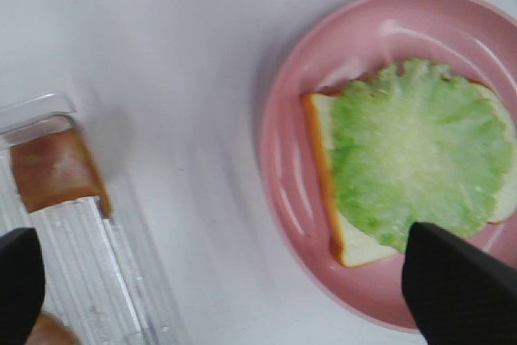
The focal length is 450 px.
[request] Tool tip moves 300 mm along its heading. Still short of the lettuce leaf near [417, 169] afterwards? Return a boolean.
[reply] false
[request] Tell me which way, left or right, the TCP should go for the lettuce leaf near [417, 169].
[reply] right
